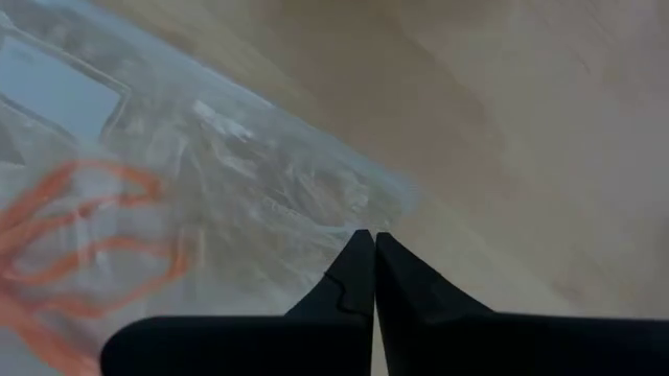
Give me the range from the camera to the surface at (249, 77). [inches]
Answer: about 5.2 inches
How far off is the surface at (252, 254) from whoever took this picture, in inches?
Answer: about 5.5 inches
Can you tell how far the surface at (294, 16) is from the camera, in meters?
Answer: about 0.132 meters
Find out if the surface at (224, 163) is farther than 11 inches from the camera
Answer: no
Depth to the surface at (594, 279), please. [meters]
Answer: about 0.160 meters
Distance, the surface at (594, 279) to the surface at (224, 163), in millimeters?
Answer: about 177 millimeters
